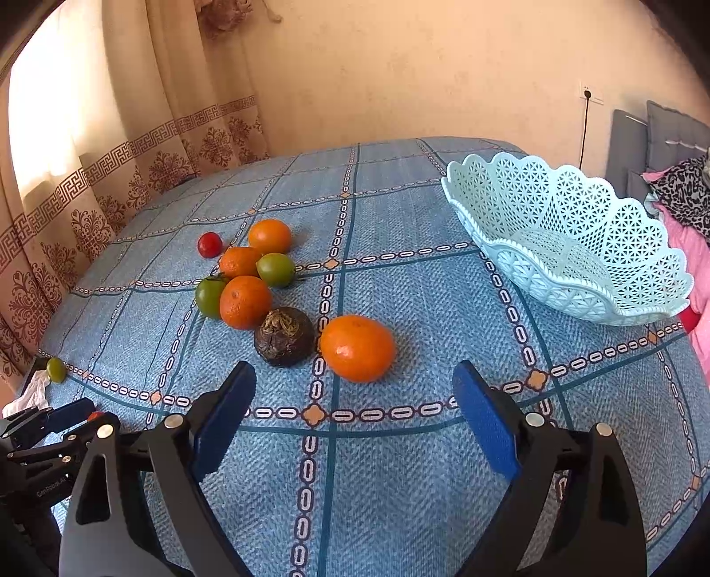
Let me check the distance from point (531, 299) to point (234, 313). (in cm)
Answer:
~19.9 centimeters
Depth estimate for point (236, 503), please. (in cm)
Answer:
10.1 centimeters.
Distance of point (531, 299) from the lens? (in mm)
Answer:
Roughly 157 millimeters.
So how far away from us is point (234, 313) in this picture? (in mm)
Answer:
Roughly 168 millimeters from the viewpoint.
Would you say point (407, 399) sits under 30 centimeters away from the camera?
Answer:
Yes.
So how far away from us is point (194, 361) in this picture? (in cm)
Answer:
It's roughly 17.4 centimeters from the lens.
